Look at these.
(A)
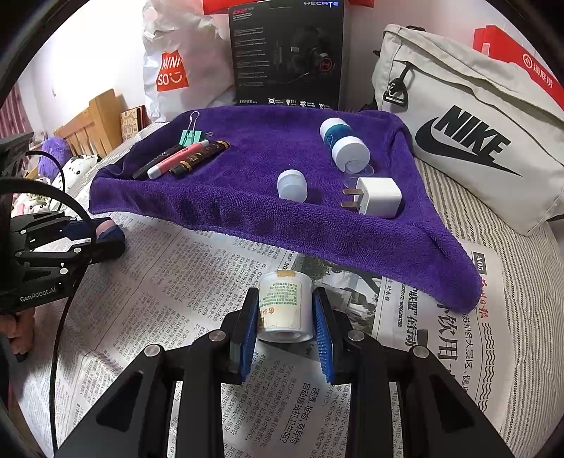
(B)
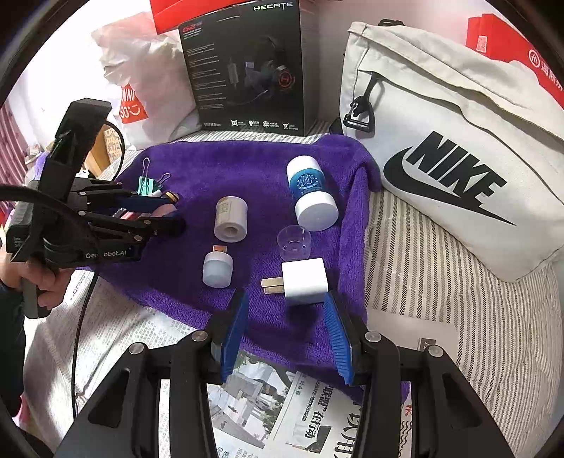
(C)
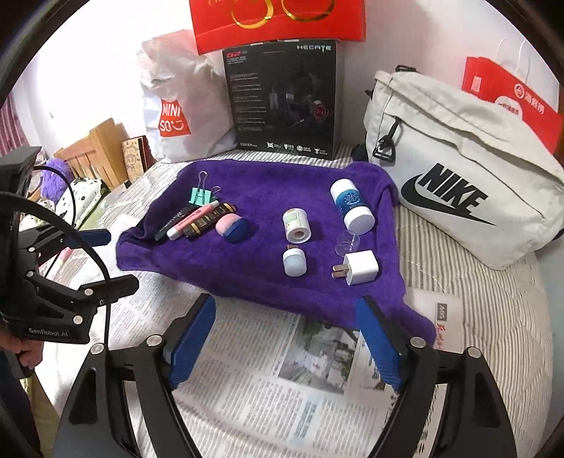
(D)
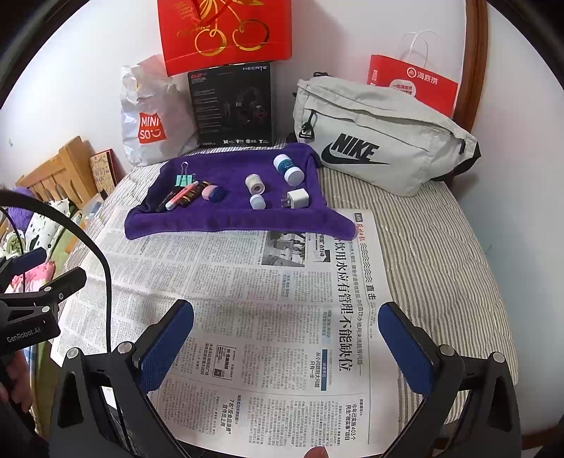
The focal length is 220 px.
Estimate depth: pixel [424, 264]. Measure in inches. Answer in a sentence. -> Its depth is about 11.7 in.
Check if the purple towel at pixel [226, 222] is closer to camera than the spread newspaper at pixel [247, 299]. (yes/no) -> No.
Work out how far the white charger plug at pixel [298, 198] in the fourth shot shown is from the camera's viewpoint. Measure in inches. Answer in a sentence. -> It's 13.7 in away.
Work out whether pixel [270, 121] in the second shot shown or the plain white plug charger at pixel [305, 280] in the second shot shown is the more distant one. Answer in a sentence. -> Pixel [270, 121] in the second shot shown is further away.
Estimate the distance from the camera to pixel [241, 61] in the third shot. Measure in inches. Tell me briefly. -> Maybe 11.3 in.
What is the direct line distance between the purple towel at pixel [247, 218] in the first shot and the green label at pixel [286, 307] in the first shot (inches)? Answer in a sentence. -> My estimate is 2.6 in.
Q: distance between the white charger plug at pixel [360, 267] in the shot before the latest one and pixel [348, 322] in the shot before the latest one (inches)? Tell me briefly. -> About 2.1 in apart.
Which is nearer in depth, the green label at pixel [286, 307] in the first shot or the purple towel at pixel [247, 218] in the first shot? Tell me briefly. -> The green label, I think.
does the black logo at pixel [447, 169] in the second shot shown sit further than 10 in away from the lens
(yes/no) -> No.
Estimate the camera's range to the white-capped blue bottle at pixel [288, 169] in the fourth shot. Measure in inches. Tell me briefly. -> Roughly 15.5 in from the viewpoint.
